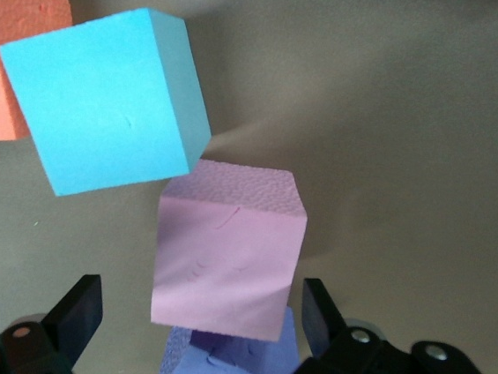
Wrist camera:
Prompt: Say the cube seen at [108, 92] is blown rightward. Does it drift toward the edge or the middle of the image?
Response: The middle.

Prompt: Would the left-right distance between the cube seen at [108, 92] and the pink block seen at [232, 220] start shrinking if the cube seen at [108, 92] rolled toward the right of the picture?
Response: Yes.

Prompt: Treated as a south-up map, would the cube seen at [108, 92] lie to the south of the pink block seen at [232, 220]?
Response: Yes.

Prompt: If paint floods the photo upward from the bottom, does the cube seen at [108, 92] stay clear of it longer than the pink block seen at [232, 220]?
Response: Yes.

